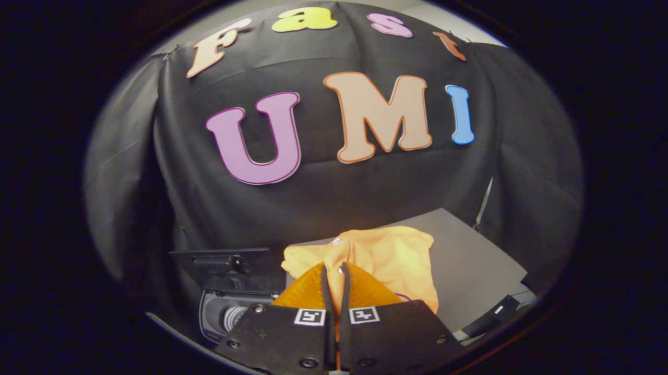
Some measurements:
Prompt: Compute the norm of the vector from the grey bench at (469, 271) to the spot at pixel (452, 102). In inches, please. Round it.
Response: 25 in

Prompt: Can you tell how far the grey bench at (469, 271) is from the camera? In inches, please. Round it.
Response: 8 in

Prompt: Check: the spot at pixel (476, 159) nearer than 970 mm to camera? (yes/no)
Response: yes

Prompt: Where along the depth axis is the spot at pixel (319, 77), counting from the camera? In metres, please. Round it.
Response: 0.35 m

